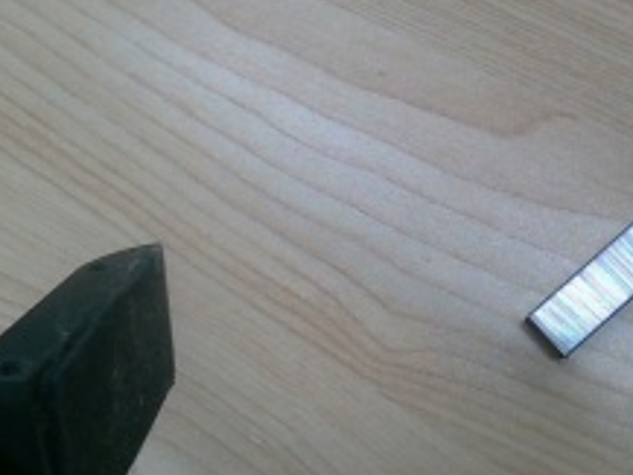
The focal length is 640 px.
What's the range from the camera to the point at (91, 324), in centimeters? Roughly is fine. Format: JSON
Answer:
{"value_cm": 8}
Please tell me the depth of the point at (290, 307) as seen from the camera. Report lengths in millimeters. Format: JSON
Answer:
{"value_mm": 162}
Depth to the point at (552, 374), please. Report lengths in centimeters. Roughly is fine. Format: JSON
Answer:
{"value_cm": 14}
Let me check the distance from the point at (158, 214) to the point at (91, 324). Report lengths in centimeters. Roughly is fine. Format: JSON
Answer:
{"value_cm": 10}
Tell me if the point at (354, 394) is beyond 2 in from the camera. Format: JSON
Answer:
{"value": true}
